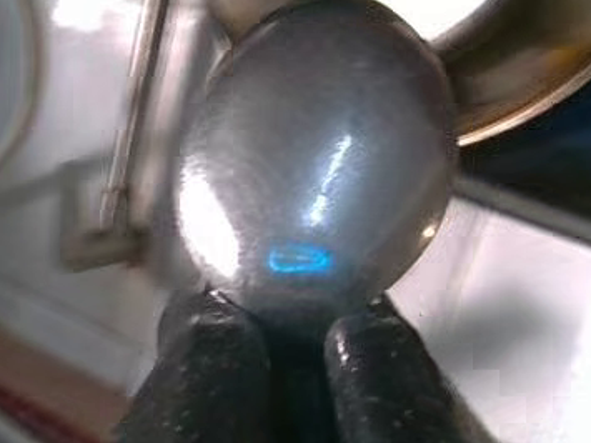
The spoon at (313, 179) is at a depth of 9 centimetres.
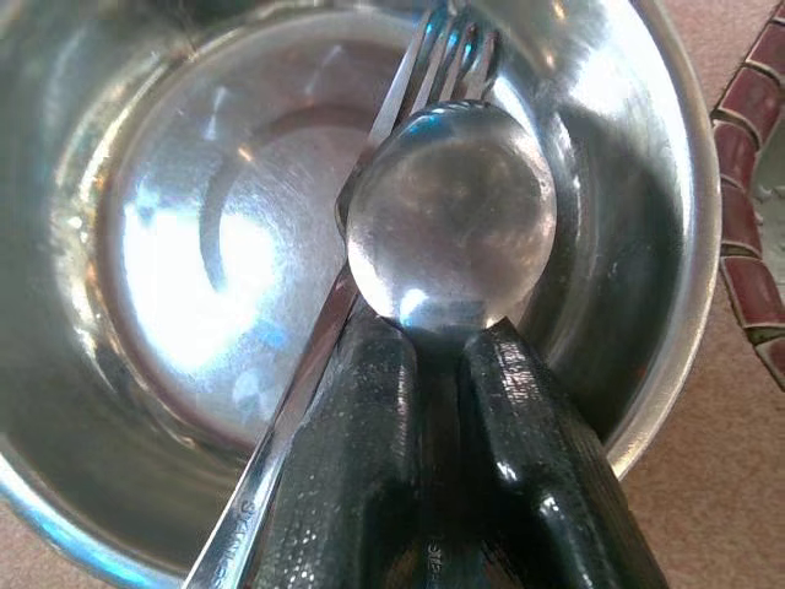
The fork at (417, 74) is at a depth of 13 centimetres.
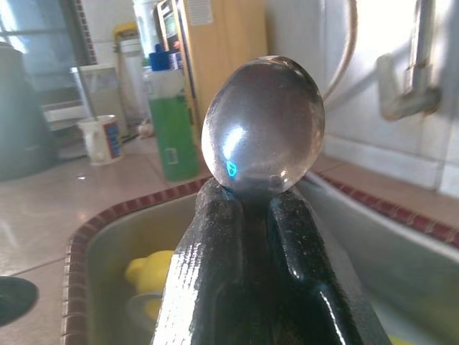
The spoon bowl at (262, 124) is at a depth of 8 centimetres.
